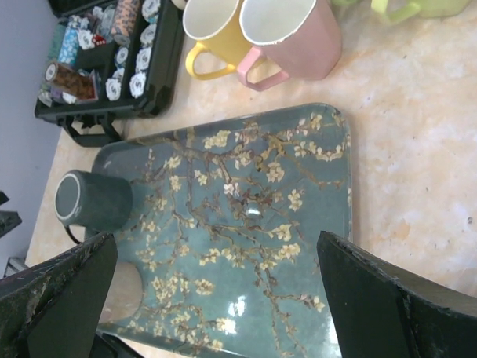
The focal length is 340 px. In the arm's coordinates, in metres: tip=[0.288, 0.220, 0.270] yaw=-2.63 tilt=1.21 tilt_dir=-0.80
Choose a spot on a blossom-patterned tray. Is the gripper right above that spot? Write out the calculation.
Blossom-patterned tray: at (240, 180)
Going straight down, the gripper lands at: (353, 262)
Error right in the image ~ -0.131 m
Error up in the image ~ 0.108 m
Image right, in the arm's axes = (cos(yaw), sin(yaw)) = (cos(-2.63), sin(-2.63)) = (-0.872, -0.490)
Image up, in the arm's axes = (-sin(yaw), cos(yaw)) = (0.490, -0.872)
Move = error right * image right + error up * image up = -0.131 * (-0.872, -0.490) + 0.108 * (0.490, -0.872) = (0.167, -0.030) m
Target = tip + move = (0.288, 0.220) + (0.167, -0.030) = (0.455, 0.190) m
Length of the move = sqrt(0.167**2 + (-0.030)**2) = 0.170 m
Lined up (within 0.02 m)? 0.170 >= 0.02, so no
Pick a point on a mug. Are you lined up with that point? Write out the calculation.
Mug: at (279, 41)
Going straight down, the gripper lands at: (353, 262)
Error right in the image ~ -0.021 m
Error up in the image ~ 0.200 m
Image right, in the arm's axes = (cos(yaw), sin(yaw)) = (cos(-2.63), sin(-2.63)) = (-0.872, -0.490)
Image up, in the arm's axes = (-sin(yaw), cos(yaw)) = (0.490, -0.872)
Move = error right * image right + error up * image up = -0.021 * (-0.872, -0.490) + 0.200 * (0.490, -0.872) = (0.116, -0.164) m
Target = tip + move = (0.288, 0.220) + (0.116, -0.164) = (0.404, 0.056) m
Length of the move = sqrt(0.116**2 + (-0.164)**2) = 0.201 m
Lined up (within 0.02 m)? 0.201 >= 0.02, so no
